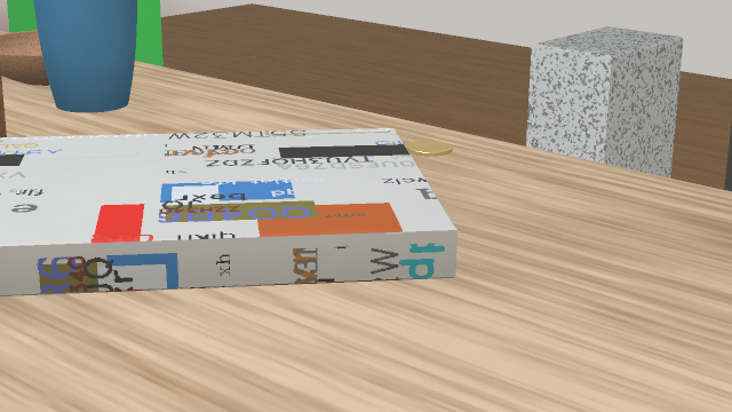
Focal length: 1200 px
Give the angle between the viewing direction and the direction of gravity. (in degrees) 72°
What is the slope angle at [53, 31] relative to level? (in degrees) 86°
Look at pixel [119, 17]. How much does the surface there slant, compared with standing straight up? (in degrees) 3°
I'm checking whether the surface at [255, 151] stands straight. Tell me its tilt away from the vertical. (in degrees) 90°
